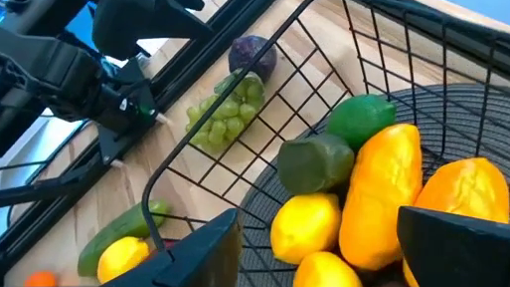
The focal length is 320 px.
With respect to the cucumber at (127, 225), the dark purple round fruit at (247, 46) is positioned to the right in the frame.
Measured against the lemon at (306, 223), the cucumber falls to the left in the image.
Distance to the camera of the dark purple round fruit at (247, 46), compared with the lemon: farther.
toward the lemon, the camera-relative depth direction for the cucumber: closer
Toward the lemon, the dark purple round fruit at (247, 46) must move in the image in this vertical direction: down.
